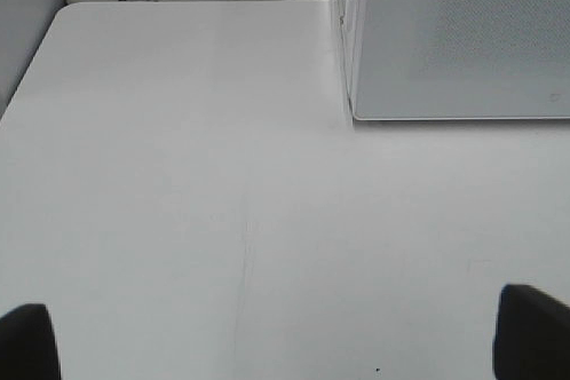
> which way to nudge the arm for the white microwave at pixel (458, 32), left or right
Right for the white microwave at pixel (458, 32).
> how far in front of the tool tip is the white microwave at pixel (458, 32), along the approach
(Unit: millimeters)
The white microwave at pixel (458, 32): 378 mm.
